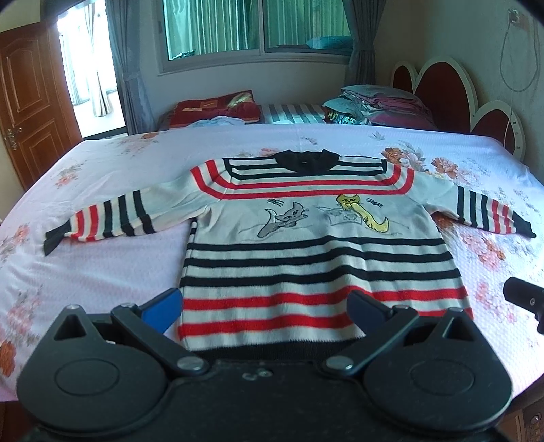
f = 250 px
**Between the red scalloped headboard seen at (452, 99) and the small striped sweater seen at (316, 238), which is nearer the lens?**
the small striped sweater

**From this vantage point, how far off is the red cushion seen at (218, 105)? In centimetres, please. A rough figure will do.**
167 centimetres

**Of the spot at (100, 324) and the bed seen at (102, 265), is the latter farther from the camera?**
yes

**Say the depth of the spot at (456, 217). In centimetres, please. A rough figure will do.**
41 centimetres

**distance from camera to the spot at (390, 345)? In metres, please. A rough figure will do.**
0.07 metres

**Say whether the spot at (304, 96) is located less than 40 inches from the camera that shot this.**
no

